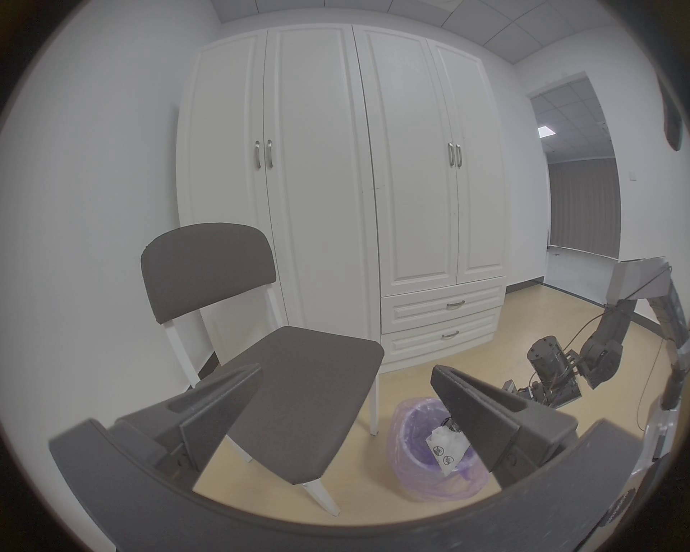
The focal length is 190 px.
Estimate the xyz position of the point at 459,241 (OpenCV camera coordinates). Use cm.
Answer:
(53.3, -16.5, 77.1)

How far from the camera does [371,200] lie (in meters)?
0.67

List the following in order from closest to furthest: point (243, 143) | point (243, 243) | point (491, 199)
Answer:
point (243, 243), point (243, 143), point (491, 199)

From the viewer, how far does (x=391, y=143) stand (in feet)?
2.04

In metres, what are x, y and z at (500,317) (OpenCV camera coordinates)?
(1.272, 0.326, 1.227)

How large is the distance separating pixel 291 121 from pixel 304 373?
2.696ft

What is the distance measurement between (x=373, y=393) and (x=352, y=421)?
266mm

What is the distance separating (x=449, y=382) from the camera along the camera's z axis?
0.233ft

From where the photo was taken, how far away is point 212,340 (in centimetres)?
71.4

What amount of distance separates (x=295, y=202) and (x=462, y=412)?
27.65 inches

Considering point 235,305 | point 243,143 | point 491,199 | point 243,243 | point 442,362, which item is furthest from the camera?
point 442,362

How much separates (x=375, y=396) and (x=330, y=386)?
25.2 centimetres

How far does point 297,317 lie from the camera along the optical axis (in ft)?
2.46

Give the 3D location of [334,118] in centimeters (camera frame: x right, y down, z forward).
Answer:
(-3.8, -60.0, 57.0)

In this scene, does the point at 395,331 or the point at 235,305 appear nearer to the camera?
the point at 235,305

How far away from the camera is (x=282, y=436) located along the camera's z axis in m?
0.24

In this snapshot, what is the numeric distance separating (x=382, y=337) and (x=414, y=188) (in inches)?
26.12

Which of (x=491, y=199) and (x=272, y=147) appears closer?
(x=272, y=147)

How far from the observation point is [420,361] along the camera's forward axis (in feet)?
3.03

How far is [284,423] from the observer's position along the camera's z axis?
26.4cm

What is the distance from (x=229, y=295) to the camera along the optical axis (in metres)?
0.45

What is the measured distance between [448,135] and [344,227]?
64.1 centimetres

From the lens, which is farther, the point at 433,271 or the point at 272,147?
the point at 433,271
